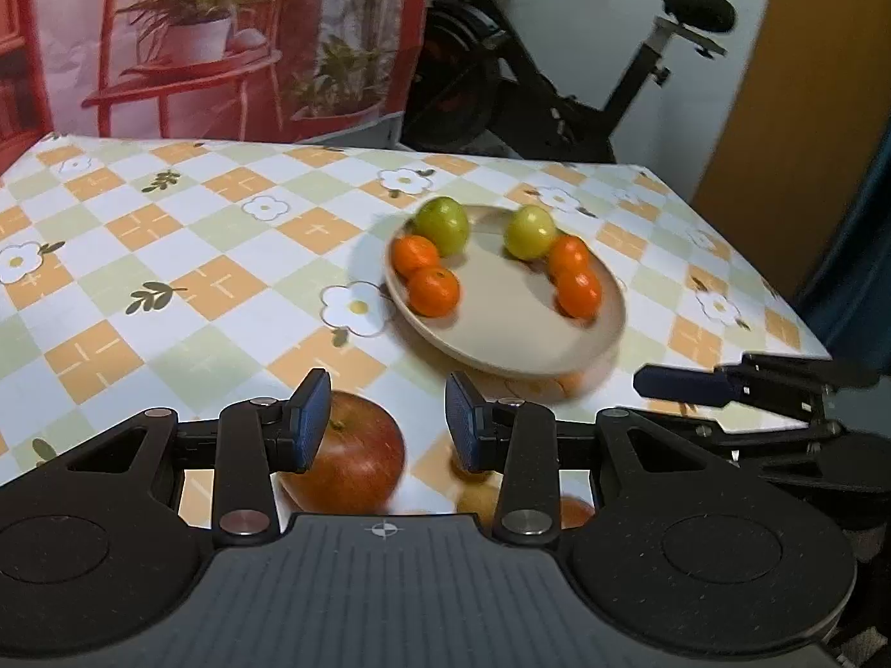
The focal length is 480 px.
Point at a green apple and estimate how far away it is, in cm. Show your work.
Pixel: (443, 220)
Endpoints: (423, 204), (465, 243)
Size in the image = √((465 - 423)² + (243 - 204)²) = 57 px
True size ≈ 4.5 cm
Distance from the camera = focal length · true size / size in the image = 480 · 4.5 / 57 = 37.9 cm
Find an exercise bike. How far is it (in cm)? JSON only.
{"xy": [460, 95], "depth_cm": 139.8}
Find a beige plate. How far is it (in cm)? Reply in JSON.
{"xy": [507, 327], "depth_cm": 34.5}
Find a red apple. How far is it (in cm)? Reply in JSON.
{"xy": [354, 475], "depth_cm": 19.4}
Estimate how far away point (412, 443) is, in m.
0.267
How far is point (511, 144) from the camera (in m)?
1.411
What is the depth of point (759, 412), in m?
0.298
